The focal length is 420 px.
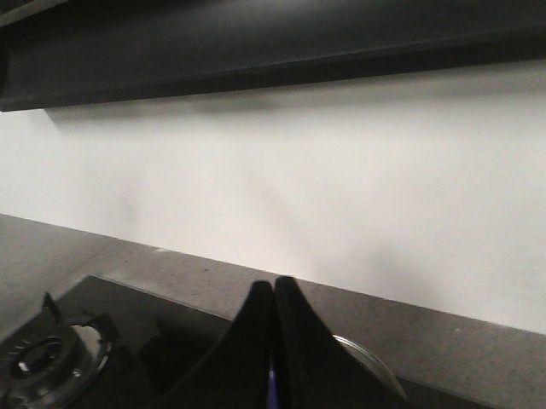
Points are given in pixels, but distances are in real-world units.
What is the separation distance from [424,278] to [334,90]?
24.1 cm

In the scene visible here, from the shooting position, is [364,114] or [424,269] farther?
[424,269]

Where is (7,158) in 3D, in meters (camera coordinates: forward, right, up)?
(0.928, -0.592, 0.083)

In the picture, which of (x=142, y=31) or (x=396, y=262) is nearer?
(x=142, y=31)

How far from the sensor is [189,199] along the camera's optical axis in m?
0.65

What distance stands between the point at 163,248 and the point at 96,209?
170 millimetres

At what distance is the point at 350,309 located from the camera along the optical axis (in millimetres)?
540

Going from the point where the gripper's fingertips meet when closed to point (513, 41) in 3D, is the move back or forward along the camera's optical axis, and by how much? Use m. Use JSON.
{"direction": "forward", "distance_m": 0.150}

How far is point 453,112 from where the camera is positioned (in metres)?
0.38

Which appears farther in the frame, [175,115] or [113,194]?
[113,194]

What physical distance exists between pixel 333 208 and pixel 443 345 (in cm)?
19.1

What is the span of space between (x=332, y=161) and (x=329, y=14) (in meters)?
0.17

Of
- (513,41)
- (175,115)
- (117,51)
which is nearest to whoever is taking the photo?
(513,41)

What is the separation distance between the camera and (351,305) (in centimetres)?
54.4

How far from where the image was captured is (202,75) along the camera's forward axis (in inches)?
16.31

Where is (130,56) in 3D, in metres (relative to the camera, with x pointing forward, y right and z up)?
(0.476, -0.166, 0.158)

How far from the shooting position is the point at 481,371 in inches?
16.57

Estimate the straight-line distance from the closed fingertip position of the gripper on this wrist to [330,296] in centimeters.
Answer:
47.0

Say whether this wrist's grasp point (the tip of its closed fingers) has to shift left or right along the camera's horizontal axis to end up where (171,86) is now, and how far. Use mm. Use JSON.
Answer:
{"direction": "left", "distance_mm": 112}

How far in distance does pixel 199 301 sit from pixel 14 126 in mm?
537

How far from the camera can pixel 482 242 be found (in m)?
0.43

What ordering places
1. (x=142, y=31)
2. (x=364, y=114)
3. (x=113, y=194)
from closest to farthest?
(x=364, y=114) < (x=142, y=31) < (x=113, y=194)

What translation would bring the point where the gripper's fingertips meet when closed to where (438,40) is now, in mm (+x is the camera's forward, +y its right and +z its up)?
(177, 112, 140)

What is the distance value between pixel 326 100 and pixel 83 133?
471mm

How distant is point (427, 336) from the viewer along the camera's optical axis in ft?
1.56

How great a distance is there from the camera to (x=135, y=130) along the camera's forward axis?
0.63 m

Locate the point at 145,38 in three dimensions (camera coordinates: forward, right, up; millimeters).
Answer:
(455, -142, 170)
